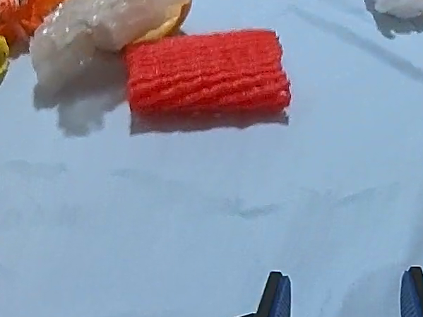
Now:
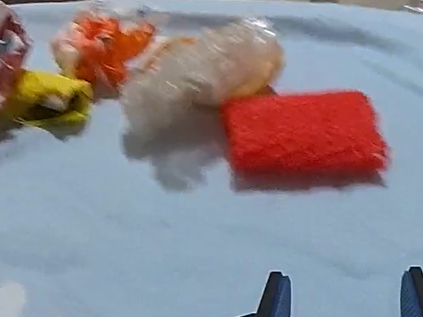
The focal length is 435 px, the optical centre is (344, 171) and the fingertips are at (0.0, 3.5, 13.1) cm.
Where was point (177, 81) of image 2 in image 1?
[74, 26]
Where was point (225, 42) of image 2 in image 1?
out of view
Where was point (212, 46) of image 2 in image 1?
out of view
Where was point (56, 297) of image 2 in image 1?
out of view
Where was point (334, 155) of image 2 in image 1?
[233, 93]
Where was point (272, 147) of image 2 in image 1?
[168, 87]
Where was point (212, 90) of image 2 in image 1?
[111, 33]
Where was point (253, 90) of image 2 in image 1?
[160, 34]
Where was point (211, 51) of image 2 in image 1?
out of view
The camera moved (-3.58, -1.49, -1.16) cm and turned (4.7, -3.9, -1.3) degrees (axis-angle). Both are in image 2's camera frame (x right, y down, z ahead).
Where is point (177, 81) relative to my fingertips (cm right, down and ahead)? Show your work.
Match in image 1: (74, 26)
Lens distortion: too large to triangulate
Estimated depth ≈ 20.7 cm
Right of the camera ≈ -8.5 cm
Down from the camera ≈ -4.6 cm
From the fingertips = (right, down, depth) - fingertips = (-8.5, -4.6, 20.7) - (0.0, 3.5, 13.1) = (-8.5, -8.1, 7.6) cm
Would closing now pinch that exact spot? no
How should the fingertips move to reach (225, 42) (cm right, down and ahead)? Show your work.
Match in image 1: out of view, so can't triangulate
Estimated depth ≈ 22.1 cm
Right of the camera ≈ -6.4 cm
Down from the camera ≈ -6.9 cm
From the fingertips = (right, down, depth) - fingertips = (-6.4, -6.9, 22.1) - (0.0, 3.5, 13.1) = (-6.4, -10.4, 9.0) cm
Would closing now pinch that exact spot? no
